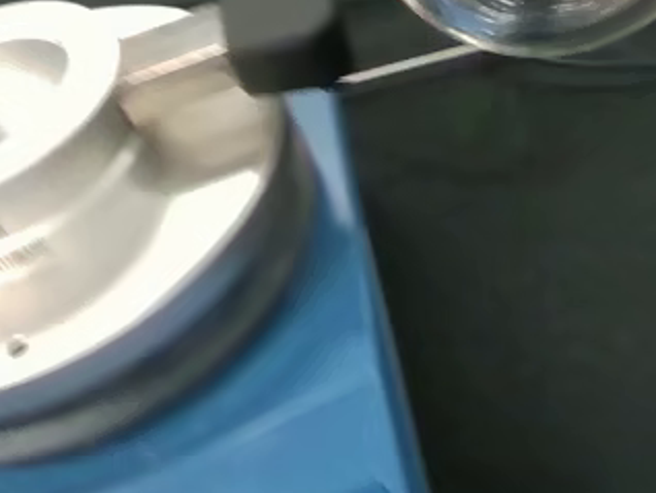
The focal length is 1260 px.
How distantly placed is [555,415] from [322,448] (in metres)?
0.09

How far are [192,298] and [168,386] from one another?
25mm

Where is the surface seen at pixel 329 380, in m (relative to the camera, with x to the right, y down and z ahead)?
(0.000, 0.033, 0.313)

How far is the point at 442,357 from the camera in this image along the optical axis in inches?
15.34

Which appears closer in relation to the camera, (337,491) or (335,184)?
(337,491)

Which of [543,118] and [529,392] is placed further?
[543,118]

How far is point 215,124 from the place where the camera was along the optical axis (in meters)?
0.34

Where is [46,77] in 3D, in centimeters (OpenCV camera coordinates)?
(-7.6, -4.6, 34.7)

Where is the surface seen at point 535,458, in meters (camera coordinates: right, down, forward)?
(0.058, 0.060, 0.357)

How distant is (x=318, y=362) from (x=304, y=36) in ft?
0.27

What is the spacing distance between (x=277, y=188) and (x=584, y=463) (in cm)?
11.6

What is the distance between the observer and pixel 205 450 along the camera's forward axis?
31.4 cm

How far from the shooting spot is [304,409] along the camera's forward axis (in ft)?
1.02

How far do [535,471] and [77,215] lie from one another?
143 mm

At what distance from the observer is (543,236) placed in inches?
16.14

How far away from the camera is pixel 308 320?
0.33 m

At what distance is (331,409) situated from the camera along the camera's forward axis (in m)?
0.31

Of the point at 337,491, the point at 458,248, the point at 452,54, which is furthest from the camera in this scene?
the point at 452,54

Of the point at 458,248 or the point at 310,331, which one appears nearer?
the point at 310,331

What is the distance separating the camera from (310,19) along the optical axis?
314 millimetres

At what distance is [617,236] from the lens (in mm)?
401

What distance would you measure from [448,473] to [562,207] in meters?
0.10

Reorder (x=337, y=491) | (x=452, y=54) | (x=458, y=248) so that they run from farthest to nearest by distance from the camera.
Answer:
(x=452, y=54) → (x=458, y=248) → (x=337, y=491)
